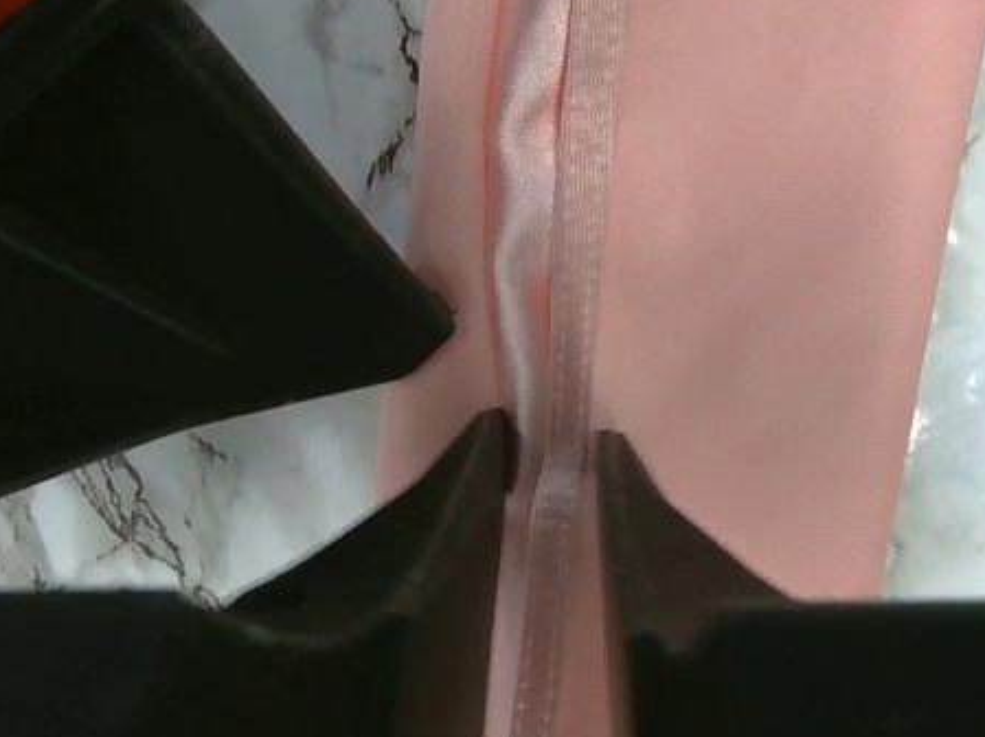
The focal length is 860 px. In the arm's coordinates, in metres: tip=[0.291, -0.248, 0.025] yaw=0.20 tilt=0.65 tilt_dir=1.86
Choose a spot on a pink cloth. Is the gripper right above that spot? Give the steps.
Pink cloth: at (779, 84)
Spot straight below the gripper: (557, 449)
Gap right in the picture ≈ 0.036 m
Gap up in the picture ≈ 0.061 m
Picture right, in the arm's axes = (cos(yaw), sin(yaw)) = (cos(0.20), sin(0.20)) = (0.980, 0.199)
Picture up, in the arm's axes = (-sin(yaw), cos(yaw)) = (-0.199, 0.980)
Move = gap right × picture right + gap up × picture up = 0.036 × (0.980, 0.199) + 0.061 × (-0.199, 0.980) = (0.023, 0.067) m
New position = tip + move = (0.291, -0.248) + (0.023, 0.067) = (0.314, -0.181) m
Length of the move = √(0.023² + 0.067²) = 0.071 m
Lined up (within 0.02 m)? 0.071 ≥ 0.02, so no
